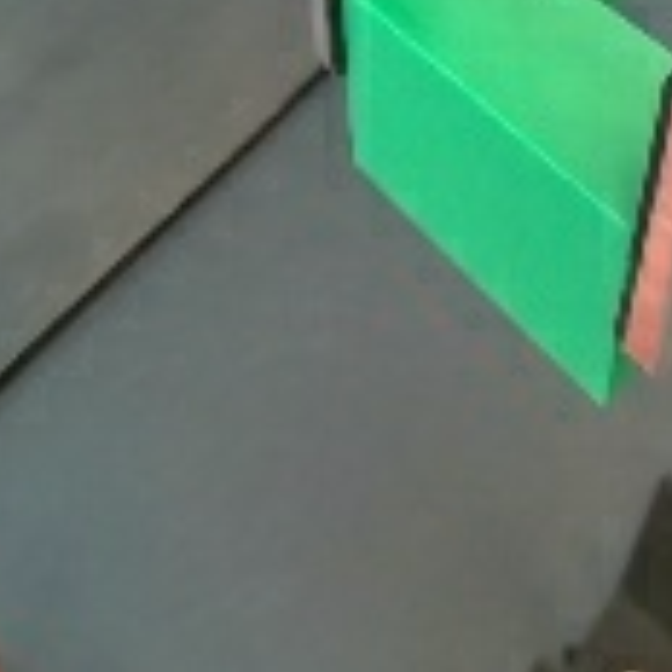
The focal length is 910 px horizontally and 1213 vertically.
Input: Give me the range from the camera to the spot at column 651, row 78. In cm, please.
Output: 14.0 cm
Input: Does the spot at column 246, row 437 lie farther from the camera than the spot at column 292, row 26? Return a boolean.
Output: false
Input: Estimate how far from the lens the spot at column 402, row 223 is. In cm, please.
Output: 46.8 cm
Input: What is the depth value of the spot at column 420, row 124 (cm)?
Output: 15.5 cm
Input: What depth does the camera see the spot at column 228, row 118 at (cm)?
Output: 50.2 cm
